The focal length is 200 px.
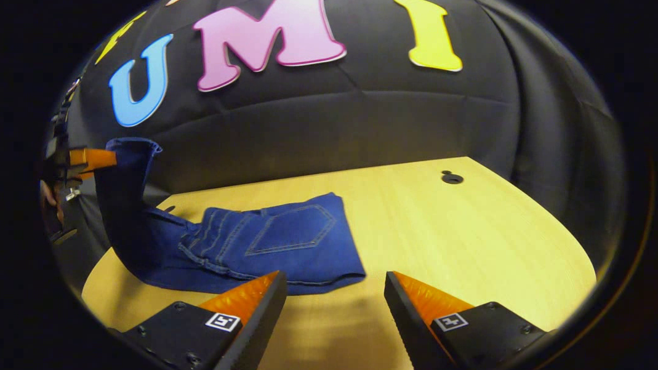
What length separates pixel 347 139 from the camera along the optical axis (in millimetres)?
475

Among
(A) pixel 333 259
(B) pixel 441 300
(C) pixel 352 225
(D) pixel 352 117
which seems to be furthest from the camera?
(D) pixel 352 117

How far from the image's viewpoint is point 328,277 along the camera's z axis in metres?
0.201

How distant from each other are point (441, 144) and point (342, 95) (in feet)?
0.993

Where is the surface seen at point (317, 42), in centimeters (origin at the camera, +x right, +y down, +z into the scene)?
(-2.7, -36.6, 33.2)

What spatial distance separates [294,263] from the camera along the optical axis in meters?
0.221

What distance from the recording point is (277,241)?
0.261 metres

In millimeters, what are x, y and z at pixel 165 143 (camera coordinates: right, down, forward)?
(-521, -154, 453)

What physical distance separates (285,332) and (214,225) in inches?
9.12

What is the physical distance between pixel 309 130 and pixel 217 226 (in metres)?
0.324

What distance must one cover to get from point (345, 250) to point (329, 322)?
107 millimetres

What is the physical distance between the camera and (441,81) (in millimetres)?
365

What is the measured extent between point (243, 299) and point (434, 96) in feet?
1.779

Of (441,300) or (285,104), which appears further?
(285,104)

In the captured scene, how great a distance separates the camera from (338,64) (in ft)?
1.200

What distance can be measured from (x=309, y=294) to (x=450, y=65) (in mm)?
592

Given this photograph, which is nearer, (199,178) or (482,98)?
(482,98)

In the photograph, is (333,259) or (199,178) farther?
(199,178)

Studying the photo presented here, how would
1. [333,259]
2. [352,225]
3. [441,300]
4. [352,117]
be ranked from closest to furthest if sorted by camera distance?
1. [441,300]
2. [333,259]
3. [352,225]
4. [352,117]

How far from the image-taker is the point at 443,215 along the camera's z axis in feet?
0.940

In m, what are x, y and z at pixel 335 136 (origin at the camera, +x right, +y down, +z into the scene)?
(0.017, -0.136, 0.471)

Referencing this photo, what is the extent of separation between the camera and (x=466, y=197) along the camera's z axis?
0.312 meters

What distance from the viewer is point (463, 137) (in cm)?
44.9
